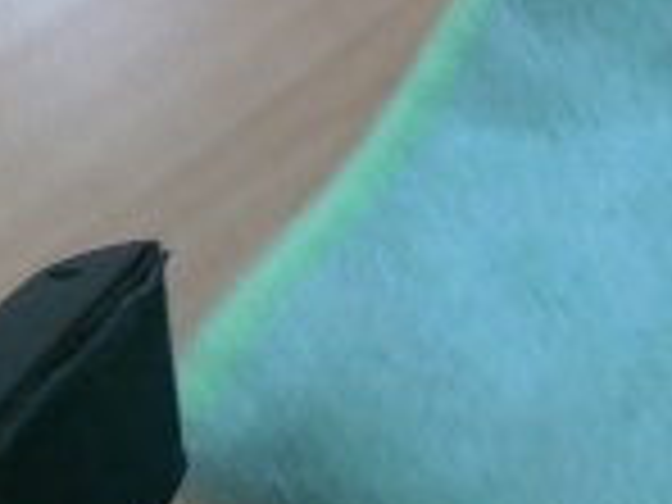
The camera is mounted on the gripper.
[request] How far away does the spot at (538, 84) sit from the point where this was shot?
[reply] 17.1 centimeters.
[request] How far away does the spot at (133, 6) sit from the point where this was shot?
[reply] 19.2 centimeters.
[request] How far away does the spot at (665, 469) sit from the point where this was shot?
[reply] 13.3 centimeters.
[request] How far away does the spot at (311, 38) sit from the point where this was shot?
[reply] 18.3 centimeters.
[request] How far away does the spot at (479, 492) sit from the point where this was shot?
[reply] 13.5 centimeters.
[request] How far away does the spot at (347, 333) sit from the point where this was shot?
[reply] 15.0 centimeters.
